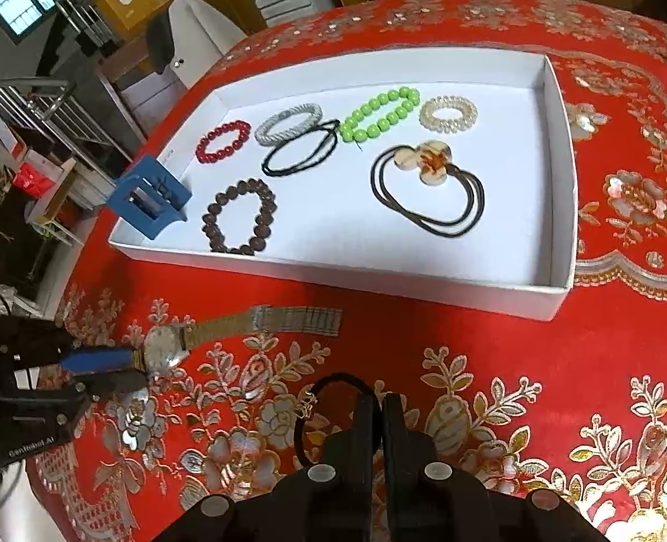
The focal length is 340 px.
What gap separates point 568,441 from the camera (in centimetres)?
10.7

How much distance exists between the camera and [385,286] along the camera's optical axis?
16.1 cm

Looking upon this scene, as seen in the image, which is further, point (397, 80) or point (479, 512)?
point (397, 80)

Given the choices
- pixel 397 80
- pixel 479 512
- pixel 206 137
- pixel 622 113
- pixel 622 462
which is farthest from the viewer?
pixel 206 137

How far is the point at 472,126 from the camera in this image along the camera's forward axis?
0.694 ft

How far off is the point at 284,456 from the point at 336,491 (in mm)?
93

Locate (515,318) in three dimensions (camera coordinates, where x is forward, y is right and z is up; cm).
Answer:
(14.3, 8.5, -2.0)

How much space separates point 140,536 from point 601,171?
39.0 cm

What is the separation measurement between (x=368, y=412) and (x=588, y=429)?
0.101 meters

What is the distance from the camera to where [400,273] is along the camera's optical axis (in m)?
0.142

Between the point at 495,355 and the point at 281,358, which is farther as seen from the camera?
the point at 281,358

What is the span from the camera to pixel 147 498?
6.49 inches

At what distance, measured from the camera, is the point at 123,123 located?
186.5cm

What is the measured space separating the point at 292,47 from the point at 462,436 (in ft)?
1.674

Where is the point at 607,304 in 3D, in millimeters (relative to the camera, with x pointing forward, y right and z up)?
(127, 132, -12)

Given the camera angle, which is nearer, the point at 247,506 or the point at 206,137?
the point at 247,506

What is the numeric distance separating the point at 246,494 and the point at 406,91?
29.7 centimetres

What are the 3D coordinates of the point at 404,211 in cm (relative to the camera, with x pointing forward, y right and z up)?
(19.2, 4.0, 3.5)

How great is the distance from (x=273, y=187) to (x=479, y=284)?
0.171m

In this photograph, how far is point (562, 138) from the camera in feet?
0.505

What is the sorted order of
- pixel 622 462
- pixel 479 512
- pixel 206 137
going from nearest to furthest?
pixel 479 512
pixel 622 462
pixel 206 137

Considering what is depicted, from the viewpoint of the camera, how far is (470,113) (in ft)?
0.701

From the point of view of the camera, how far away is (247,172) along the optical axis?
0.886ft
